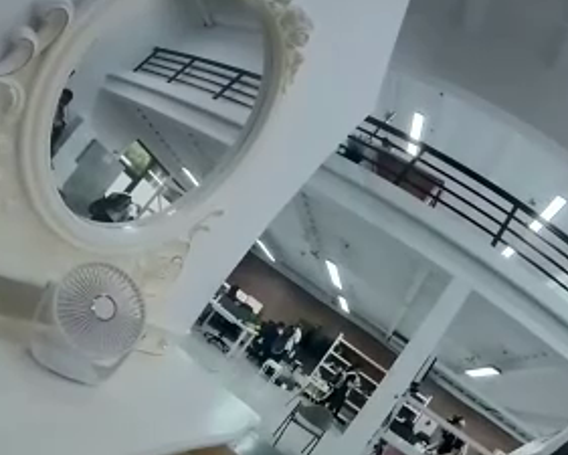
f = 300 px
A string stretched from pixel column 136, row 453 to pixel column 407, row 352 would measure 2.52 m.
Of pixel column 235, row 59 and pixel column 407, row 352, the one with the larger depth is pixel column 235, row 59.
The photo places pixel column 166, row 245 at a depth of 0.80 m.
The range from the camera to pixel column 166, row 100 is 5.01 m.
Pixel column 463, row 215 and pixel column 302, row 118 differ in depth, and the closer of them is pixel column 302, row 118.
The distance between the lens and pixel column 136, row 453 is 0.34 m.
